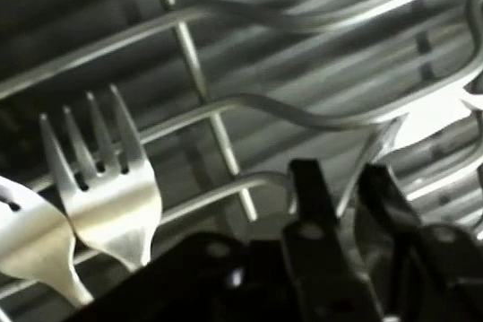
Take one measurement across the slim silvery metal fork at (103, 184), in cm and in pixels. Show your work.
Actual span ~ 2.6 cm
Edges: (62, 200), (151, 166)
Span in the image = sqrt((151 - 62)**2 + (200 - 166)**2) = 95 px
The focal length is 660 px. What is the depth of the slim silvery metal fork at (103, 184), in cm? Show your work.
Depth = focal length * actual span / span in the image = 660 * 2.6 / 95 = 18.1 cm
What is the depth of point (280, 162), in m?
0.217
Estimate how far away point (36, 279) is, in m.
0.195
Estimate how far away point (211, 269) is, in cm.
11.3
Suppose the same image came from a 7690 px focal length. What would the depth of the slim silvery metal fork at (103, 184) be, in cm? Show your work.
Depth = focal length * actual span / span in the image = 7690 * 2.6 / 95 = 210.5 cm
